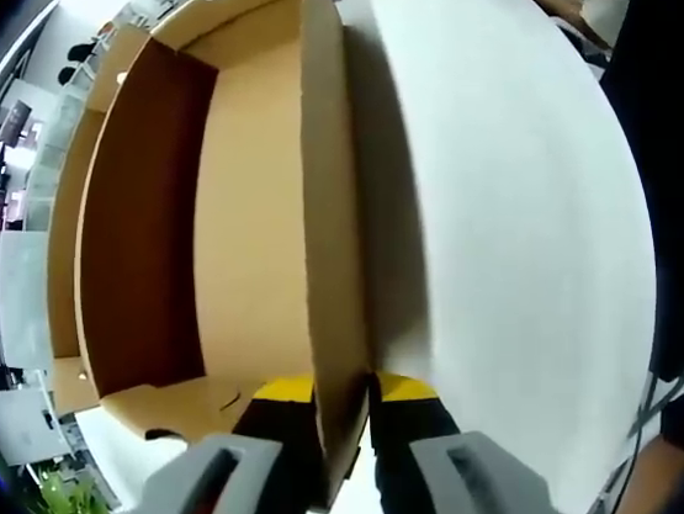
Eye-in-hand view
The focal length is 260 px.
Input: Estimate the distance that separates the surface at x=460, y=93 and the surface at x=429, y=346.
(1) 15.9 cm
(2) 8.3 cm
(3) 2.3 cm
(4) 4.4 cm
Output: 1
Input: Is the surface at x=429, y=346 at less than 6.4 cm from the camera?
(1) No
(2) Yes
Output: 1
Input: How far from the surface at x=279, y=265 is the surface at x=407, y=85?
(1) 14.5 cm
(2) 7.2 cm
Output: 1
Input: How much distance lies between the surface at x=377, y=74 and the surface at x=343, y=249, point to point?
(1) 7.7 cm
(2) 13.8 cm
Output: 2
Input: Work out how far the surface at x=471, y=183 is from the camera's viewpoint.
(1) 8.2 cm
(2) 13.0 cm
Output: 2
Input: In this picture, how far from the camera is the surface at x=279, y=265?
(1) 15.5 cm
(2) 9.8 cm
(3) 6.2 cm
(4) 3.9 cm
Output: 1
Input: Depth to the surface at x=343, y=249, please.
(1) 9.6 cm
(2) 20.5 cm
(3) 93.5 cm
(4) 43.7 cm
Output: 1
